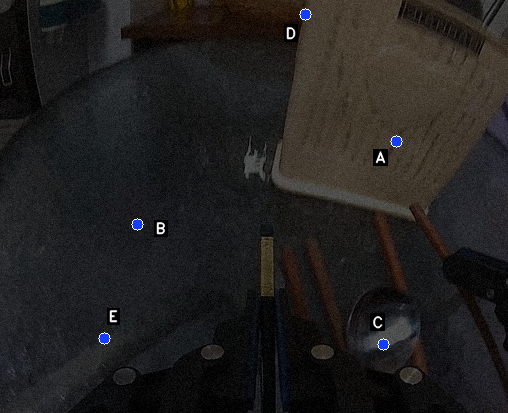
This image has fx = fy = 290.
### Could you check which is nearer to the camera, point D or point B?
point D

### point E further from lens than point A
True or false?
false

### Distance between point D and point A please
9.6 centimetres

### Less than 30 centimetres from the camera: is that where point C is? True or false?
true

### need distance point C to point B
16.2 centimetres

